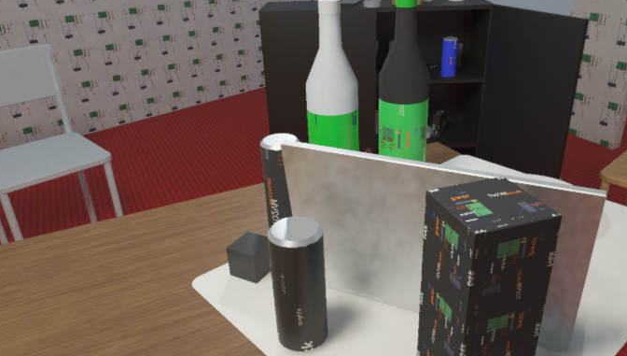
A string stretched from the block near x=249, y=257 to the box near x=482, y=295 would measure 0.33 meters.
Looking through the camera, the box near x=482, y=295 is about 0.36 meters away.
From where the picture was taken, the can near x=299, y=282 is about 0.48 meters away.
